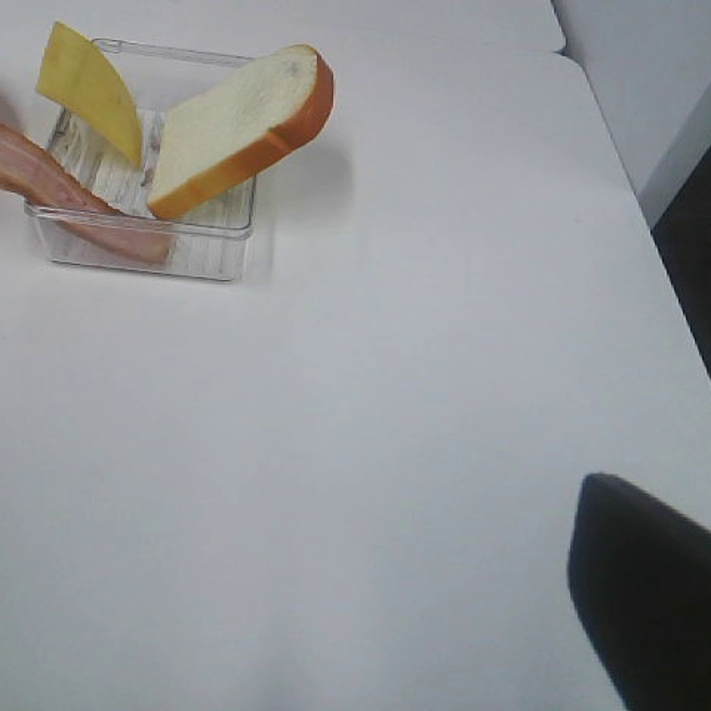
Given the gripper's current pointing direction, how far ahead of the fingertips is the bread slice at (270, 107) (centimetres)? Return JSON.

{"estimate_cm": 36.2}

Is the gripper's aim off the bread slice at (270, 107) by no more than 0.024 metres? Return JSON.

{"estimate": false}

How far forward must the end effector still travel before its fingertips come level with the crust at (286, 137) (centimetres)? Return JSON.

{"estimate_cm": 33.9}

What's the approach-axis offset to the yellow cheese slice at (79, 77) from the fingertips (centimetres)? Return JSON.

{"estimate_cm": 42.0}

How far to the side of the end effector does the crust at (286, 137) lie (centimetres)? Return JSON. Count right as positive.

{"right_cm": 1.0}

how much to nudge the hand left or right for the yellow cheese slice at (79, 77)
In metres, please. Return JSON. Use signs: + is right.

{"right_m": -0.124}

